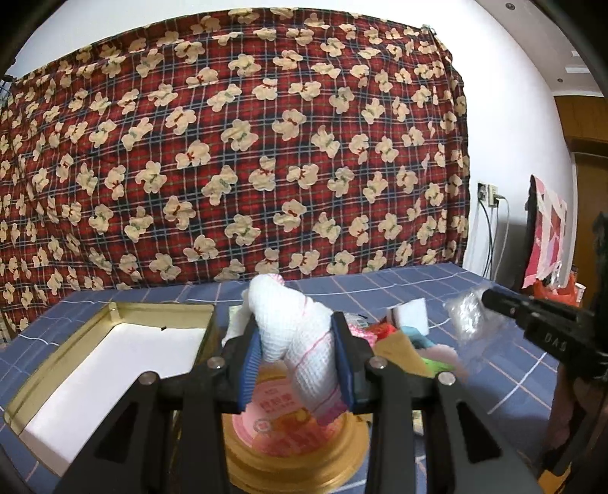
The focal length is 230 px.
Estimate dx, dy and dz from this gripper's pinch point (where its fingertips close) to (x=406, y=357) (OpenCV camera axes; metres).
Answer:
(0.086, 0.042, 0.027)

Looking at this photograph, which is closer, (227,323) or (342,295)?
(227,323)

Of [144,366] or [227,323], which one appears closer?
[144,366]

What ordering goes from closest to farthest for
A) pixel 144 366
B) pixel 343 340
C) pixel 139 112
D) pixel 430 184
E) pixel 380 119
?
pixel 343 340 < pixel 144 366 < pixel 139 112 < pixel 380 119 < pixel 430 184

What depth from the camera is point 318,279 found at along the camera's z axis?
1.815 ft

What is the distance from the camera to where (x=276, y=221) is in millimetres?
510

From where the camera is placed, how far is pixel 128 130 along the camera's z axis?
353mm

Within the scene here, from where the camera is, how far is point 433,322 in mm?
339

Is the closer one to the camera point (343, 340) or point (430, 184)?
point (343, 340)

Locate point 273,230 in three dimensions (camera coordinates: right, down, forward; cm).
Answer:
(-5.4, -6.5, 51.5)

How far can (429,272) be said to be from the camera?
0.586 metres

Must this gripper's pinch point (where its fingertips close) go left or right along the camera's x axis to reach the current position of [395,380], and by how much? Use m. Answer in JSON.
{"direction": "right", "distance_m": 0.032}

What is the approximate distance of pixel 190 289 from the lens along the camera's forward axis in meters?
0.478

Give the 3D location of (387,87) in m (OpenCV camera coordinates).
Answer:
(0.255, -0.487, 0.488)

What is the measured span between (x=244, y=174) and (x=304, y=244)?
8.47 inches

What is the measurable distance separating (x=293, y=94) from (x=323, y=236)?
34.9 cm

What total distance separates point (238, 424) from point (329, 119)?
0.569m

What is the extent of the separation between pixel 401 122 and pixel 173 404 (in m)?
0.724

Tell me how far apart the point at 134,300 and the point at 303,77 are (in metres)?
0.637

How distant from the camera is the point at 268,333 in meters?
0.102

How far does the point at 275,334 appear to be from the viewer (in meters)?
0.102

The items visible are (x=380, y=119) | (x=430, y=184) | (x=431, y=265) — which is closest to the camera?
(x=380, y=119)

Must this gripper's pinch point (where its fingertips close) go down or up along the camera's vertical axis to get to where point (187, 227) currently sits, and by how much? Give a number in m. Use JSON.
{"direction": "up", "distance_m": 0.105}

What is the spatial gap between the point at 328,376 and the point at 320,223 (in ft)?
1.575

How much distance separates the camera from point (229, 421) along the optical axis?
125mm

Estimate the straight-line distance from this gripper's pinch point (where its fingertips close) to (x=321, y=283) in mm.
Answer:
409

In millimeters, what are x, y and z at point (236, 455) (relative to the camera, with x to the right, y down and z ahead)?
(-37, 118, 99)
